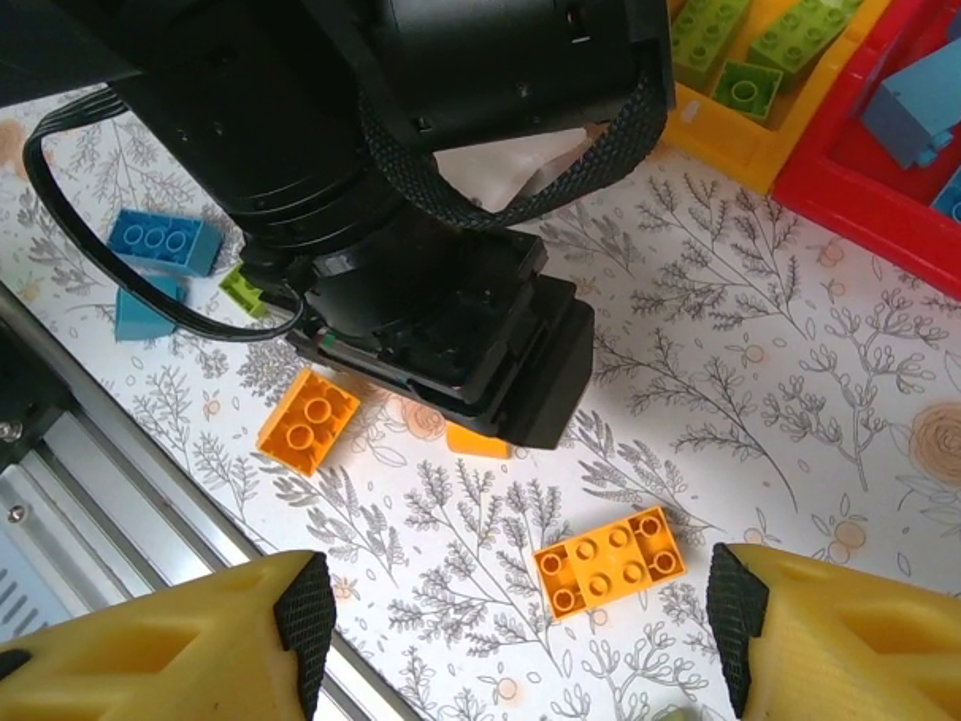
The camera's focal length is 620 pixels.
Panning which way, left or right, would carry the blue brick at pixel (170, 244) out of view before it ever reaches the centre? Right
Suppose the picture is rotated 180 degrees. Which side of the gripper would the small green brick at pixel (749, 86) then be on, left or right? Left
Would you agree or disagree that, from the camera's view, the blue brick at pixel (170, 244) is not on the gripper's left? Disagree
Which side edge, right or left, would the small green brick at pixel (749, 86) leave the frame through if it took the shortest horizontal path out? Right
